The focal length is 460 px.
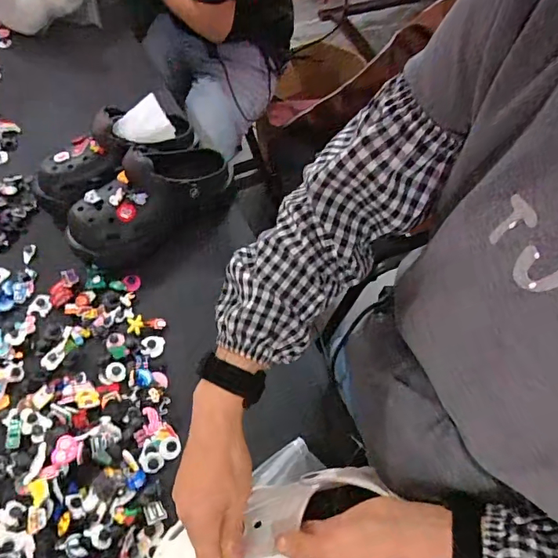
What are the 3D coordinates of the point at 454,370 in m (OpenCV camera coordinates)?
(0.124, 0.065, 0.323)

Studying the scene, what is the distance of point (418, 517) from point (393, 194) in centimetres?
25.6

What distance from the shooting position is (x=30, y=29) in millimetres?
917

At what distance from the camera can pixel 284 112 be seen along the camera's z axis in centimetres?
135.6

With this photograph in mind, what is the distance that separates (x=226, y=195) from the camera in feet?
2.207

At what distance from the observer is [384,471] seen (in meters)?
0.441

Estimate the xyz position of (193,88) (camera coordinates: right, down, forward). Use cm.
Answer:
(-21.2, -47.7, 113.9)

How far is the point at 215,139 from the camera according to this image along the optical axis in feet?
3.899

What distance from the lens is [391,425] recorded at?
0.430 meters

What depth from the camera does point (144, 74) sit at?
3.577 ft

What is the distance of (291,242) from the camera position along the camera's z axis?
388 mm

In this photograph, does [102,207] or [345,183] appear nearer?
[345,183]

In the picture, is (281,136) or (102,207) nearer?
(102,207)

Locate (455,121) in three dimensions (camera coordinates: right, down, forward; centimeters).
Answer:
(11.3, -10.1, 29.1)

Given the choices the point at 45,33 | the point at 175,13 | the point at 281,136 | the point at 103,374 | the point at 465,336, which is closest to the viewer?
the point at 465,336

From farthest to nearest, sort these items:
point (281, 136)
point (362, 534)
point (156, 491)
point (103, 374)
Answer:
point (281, 136) → point (103, 374) → point (156, 491) → point (362, 534)

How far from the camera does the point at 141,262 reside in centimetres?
63.9

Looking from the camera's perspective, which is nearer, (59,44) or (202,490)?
(202,490)

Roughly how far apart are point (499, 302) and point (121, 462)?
1.410 ft

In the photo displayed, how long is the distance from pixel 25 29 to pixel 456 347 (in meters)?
1.023

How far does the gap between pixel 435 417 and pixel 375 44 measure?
2.498 meters

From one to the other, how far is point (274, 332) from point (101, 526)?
29.0 cm
